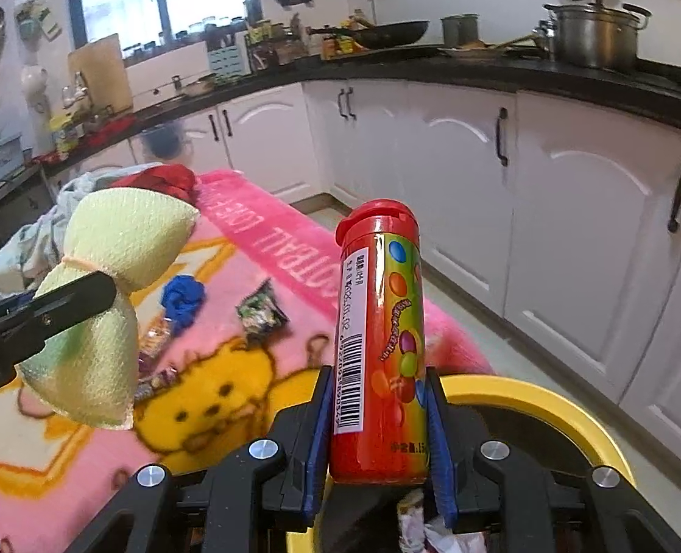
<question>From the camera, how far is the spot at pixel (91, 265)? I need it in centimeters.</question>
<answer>15.9 cm.</answer>
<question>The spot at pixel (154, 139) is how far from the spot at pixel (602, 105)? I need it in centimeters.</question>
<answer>156.8 cm.</answer>
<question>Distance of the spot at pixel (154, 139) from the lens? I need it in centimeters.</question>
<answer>138.6 cm.</answer>
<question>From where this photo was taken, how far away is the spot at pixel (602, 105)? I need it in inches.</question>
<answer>17.5 in.</answer>
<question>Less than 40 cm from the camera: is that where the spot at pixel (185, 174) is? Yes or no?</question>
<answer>No.</answer>
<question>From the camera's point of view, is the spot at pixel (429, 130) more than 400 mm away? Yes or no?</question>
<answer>Yes.</answer>
